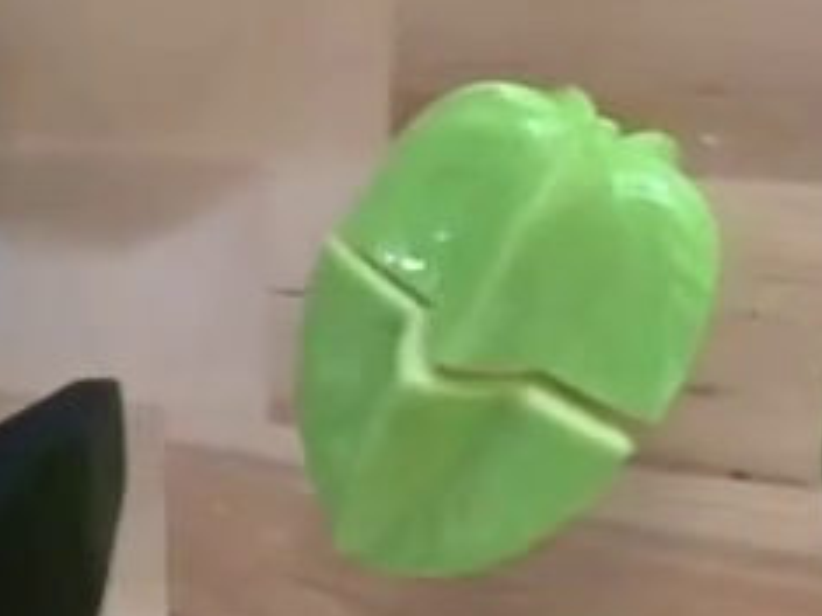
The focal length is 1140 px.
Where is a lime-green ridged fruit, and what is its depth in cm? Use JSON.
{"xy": [512, 292], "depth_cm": 14.5}
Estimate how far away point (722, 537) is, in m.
0.179
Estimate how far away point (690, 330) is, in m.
0.147
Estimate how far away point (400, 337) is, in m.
0.152
